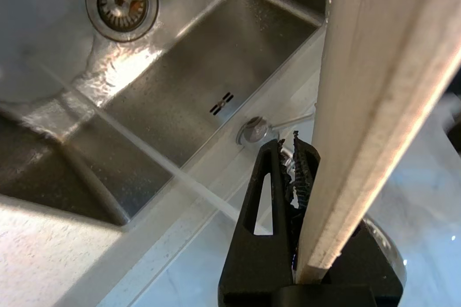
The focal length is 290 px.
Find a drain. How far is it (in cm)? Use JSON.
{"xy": [123, 18], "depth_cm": 44.5}
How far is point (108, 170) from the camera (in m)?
0.465
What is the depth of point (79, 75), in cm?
44.3
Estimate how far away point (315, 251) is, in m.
0.062
